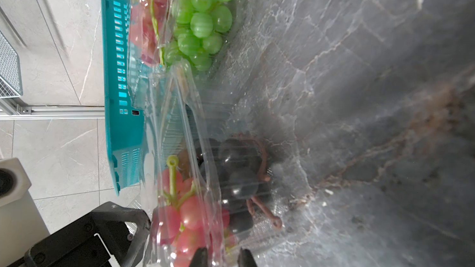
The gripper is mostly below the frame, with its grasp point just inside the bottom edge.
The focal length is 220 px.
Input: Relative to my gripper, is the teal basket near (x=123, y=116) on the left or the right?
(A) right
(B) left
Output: B
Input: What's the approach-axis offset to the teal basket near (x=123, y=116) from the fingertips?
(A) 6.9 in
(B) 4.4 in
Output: A
